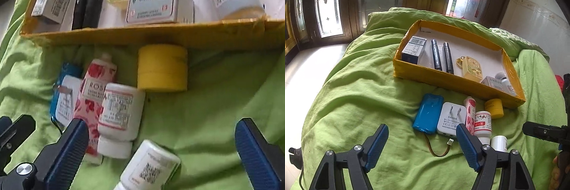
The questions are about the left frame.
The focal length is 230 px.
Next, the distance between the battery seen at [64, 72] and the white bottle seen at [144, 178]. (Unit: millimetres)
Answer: ~153 mm
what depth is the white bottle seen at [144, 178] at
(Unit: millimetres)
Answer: ~146 mm
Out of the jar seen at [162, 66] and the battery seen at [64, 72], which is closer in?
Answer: The jar
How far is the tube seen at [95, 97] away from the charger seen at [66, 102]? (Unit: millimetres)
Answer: ~42 mm
